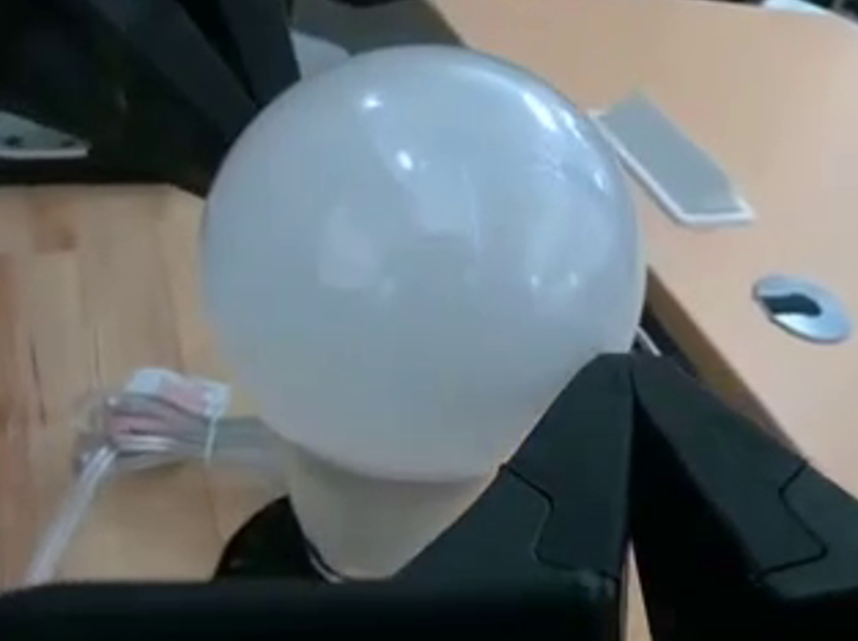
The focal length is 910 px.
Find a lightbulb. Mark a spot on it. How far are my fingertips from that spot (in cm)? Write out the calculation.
Where the fingertips would meet: at (650, 396), depth ≈ 10.9 cm
Lightbulb: at (420, 250), depth ≈ 11.4 cm
Forward = object depth - fingertip depth = 11.4 - 10.9 = 0.5 cm
Right of the fingertips ≈ -2.8 cm
Down from the fingertips ≈ -1.7 cm
Total distance = √(forward² + right² + down²) = √(0.5² + (-2.8)² + (-1.7)²) = 3.3 cm
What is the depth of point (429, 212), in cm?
11.5
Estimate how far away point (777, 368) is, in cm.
57.4
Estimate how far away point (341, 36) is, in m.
0.838
